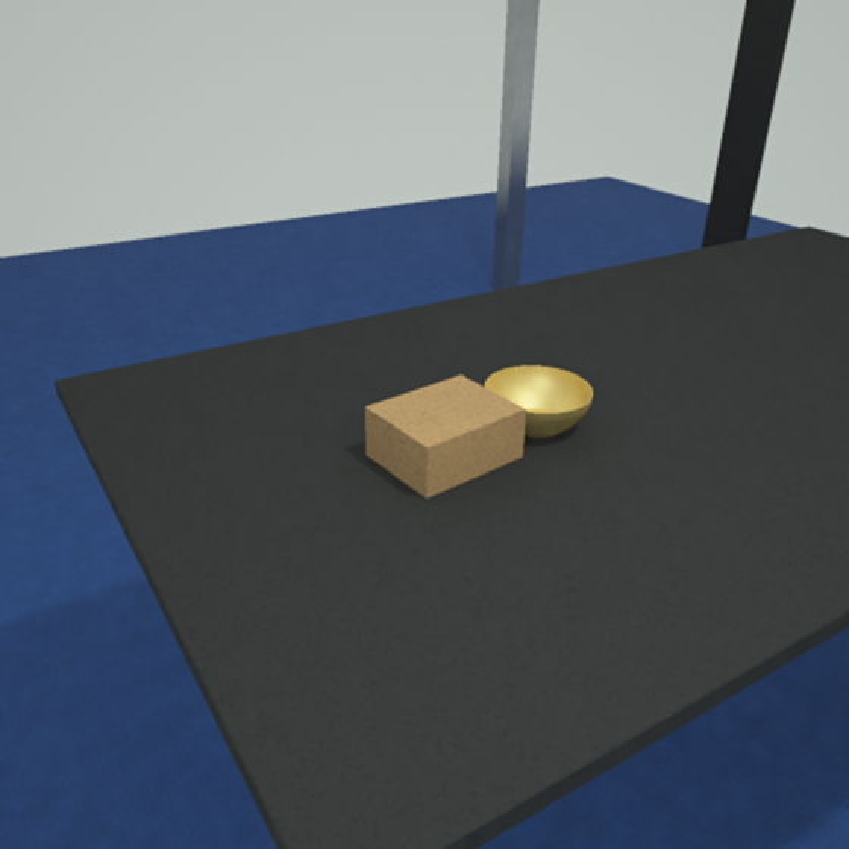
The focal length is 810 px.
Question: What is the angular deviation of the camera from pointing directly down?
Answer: 61°.

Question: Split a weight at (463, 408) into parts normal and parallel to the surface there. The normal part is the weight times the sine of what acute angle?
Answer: 90°.

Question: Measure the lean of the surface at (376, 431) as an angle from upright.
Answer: 0°.

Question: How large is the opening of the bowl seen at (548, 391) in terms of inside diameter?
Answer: 15.5 cm.

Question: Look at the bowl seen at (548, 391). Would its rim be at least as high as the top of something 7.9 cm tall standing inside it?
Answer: No.

